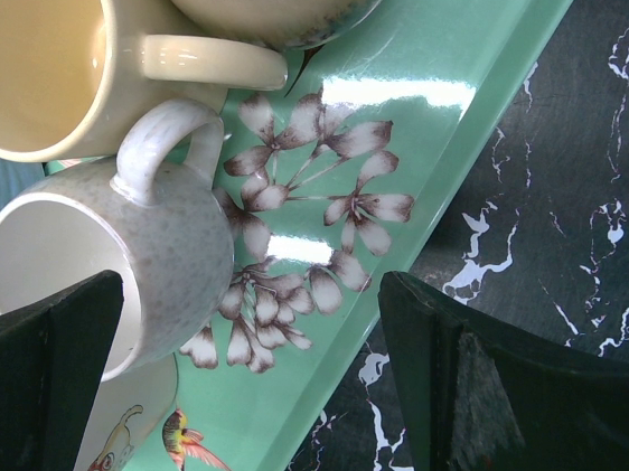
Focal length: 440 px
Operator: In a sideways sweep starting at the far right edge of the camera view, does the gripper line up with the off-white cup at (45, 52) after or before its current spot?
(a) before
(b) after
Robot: (b) after
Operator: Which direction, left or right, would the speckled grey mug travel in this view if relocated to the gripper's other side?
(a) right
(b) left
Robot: (a) right
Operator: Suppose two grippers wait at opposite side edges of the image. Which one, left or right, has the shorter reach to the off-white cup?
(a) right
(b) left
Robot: (b) left
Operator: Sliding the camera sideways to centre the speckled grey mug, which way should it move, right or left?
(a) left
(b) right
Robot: (a) left
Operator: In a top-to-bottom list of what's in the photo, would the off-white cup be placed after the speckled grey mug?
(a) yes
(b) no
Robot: (b) no
